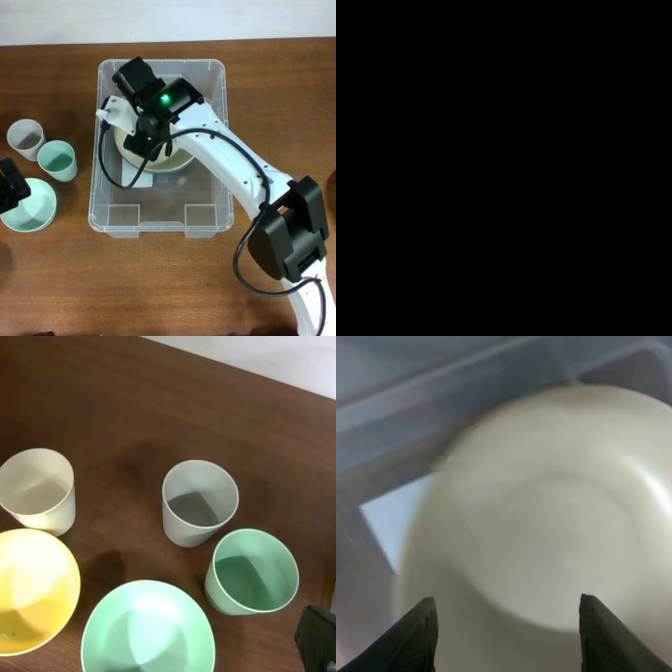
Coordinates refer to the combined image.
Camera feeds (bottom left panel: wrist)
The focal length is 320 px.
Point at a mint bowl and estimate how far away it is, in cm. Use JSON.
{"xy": [148, 635], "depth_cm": 33.2}
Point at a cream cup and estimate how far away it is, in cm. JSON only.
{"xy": [36, 489], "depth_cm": 36.3}
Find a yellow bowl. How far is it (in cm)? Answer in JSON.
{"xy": [15, 590], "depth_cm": 34.5}
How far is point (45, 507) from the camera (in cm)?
37.4
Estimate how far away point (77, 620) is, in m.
0.337
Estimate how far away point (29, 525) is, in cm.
32.4
